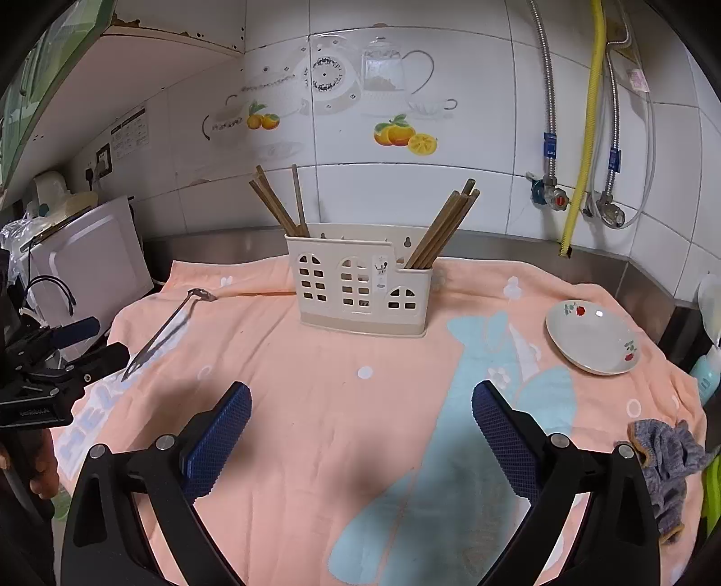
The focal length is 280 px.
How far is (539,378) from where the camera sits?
0.990 ft

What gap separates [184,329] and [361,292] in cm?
32.0

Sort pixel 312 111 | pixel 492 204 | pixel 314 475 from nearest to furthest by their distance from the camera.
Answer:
pixel 314 475, pixel 312 111, pixel 492 204

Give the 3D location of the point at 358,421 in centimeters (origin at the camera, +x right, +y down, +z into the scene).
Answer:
(-0.2, 12.1, 27.6)

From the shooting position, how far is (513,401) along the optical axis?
27.8 centimetres

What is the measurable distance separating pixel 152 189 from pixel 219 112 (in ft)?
0.86

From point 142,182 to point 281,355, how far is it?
1.852 feet

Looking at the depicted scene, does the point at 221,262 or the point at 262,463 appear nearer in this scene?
the point at 262,463

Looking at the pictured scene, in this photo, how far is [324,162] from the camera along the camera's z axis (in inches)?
16.30

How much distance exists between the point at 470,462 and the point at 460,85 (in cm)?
49.7

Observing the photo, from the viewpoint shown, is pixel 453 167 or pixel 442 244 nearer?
pixel 442 244

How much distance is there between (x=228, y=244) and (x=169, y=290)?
0.17 m

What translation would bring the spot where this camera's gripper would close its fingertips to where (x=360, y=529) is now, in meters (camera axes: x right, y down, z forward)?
(-0.001, 0.150, 0.048)

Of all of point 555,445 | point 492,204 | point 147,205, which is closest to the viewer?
point 555,445

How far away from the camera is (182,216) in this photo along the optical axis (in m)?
0.51

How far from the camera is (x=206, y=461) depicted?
68 mm

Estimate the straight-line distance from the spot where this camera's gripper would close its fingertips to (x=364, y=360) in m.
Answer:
0.23

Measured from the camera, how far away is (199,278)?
0.53 metres

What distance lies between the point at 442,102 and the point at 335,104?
168 mm

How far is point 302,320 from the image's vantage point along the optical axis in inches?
16.62

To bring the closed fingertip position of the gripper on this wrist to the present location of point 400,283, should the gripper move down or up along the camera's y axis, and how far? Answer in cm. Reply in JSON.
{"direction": "up", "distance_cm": 6.6}

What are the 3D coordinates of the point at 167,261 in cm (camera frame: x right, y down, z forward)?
(-46.3, -10.9, 54.6)

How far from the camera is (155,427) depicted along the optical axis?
247mm

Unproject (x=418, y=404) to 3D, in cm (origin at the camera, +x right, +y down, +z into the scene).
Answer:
(6.5, 10.9, 29.2)

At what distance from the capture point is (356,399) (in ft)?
0.99

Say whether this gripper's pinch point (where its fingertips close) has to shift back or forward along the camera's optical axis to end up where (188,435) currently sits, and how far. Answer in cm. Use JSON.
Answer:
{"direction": "back", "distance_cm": 6.0}

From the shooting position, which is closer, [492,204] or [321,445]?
[321,445]
